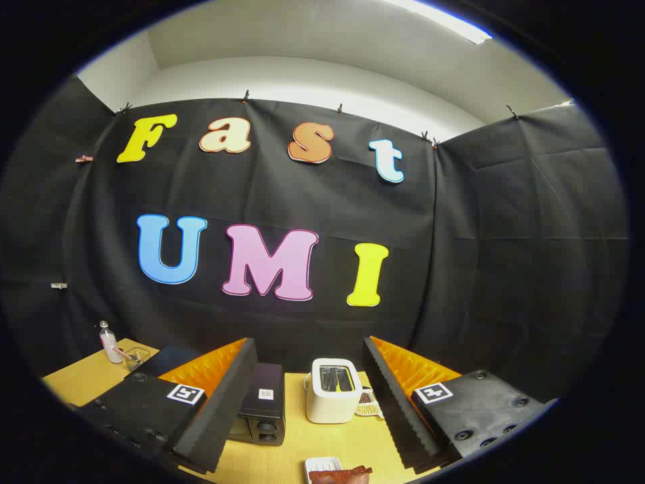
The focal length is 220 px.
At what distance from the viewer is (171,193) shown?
720 mm

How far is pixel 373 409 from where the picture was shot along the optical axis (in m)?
0.441

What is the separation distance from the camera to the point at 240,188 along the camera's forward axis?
79.7 cm

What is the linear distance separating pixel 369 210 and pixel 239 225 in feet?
1.770

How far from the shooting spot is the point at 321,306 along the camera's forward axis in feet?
2.754

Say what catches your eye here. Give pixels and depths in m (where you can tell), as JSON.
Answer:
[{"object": "tabletop", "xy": [289, 444]}, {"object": "bottle", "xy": [108, 341]}, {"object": "white pop-up toaster", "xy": [332, 390], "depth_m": 0.402}, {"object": "black toaster oven", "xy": [261, 410], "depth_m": 0.268}, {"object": "small white dish", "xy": [322, 464]}]

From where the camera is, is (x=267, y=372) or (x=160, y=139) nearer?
(x=267, y=372)

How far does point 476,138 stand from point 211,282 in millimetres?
1450

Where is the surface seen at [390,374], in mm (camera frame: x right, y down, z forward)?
(36, 75, 88)

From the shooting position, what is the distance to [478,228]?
79.7 centimetres

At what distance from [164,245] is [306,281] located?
594mm

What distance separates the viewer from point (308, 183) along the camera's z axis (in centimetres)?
86.8

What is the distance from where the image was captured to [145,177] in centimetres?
68.5

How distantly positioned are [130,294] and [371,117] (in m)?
1.524

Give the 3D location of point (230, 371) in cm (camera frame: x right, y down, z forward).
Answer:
(-4.7, 7.6, 8.7)

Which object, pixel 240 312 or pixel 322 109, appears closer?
pixel 240 312

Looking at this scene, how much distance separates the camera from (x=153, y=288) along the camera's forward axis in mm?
671

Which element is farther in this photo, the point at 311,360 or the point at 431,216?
the point at 431,216
